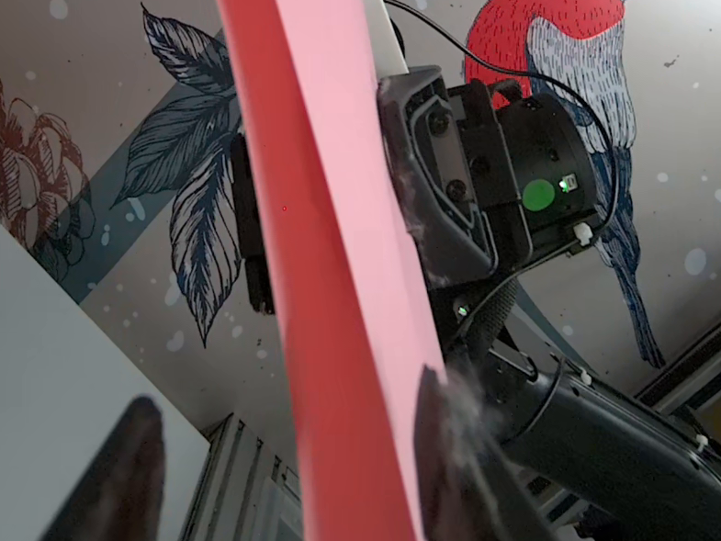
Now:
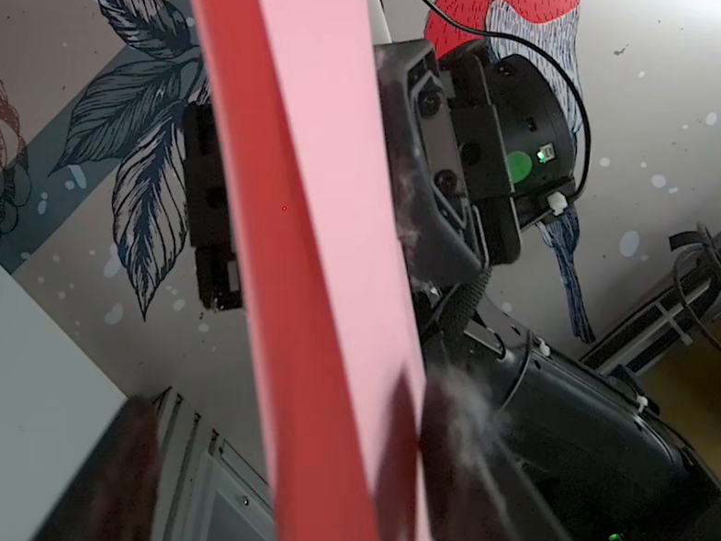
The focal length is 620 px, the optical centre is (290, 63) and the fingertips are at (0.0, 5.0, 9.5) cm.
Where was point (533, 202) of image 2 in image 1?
[559, 231]
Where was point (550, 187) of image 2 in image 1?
[576, 218]
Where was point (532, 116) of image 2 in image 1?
[554, 147]
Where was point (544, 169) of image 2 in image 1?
[567, 198]
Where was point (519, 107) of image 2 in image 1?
[543, 138]
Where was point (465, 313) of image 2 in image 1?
[490, 330]
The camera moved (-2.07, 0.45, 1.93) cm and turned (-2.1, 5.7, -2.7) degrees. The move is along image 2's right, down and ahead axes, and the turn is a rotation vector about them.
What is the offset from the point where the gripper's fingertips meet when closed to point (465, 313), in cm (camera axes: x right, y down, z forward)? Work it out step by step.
Same point in image 1: (490, 330)
Lens distortion: small
Corrected for the turn = (490, 330) rotated by (2.1, -5.7, 2.7) degrees = (410, 304)
Parallax in x = 410 - 465 = -55 px
Pixels from centre = 410 - 290 = 120 px
Depth = (focal length * move right - pixels from centre * move ahead) / parallax = (620 * (-2.07) - 120 * 1.93) / (-55) = (-1283.4 - 231.6) / (-55) = -1515 / (-55) = 27.5 cm
Right of the camera ~ 7.7 cm
Down from the camera ~ 10.4 cm
From the fingertips = (right, down, depth) - fingertips = (7.7, 10.4, 27.5) - (0.0, 5.0, 9.5) = (7.7, 5.4, 18.0) cm
Would the fingertips close on that exact spot? no
